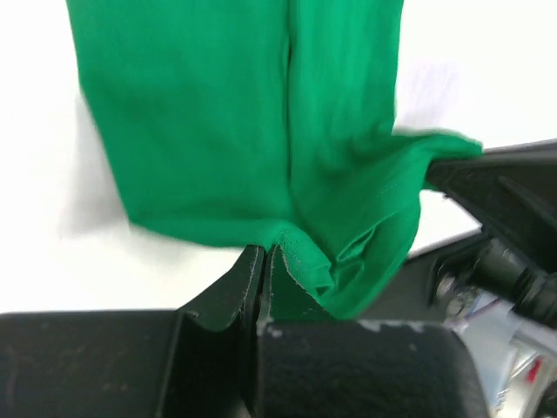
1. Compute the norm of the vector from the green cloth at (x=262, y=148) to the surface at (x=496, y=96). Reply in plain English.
The straight-line distance between the green cloth at (x=262, y=148) and the surface at (x=496, y=96) is 12.1 in.
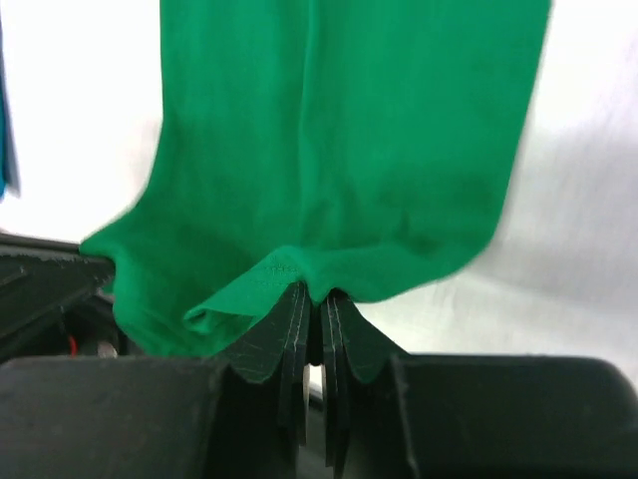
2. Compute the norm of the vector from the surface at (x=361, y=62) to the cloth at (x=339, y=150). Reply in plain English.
The straight-line distance between the surface at (x=361, y=62) and the cloth at (x=339, y=150) is 1.7 in.
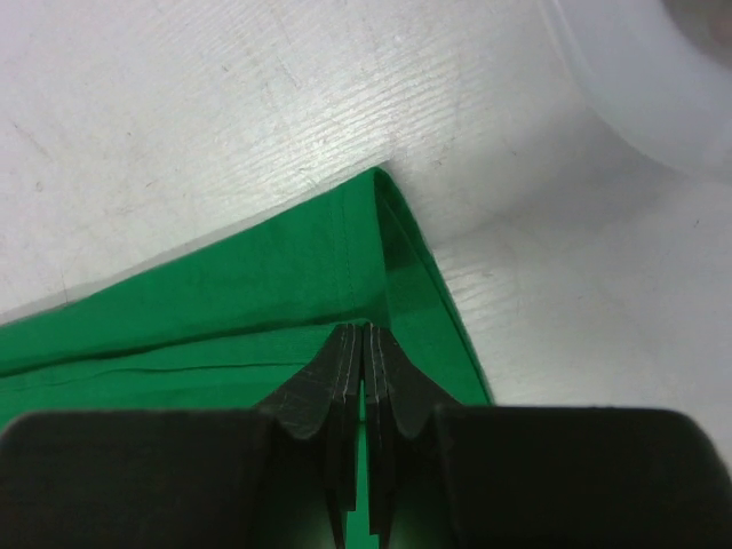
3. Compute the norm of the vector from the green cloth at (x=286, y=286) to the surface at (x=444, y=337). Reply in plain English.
The straight-line distance between the green cloth at (x=286, y=286) and the surface at (x=444, y=337) is 3.0 in.
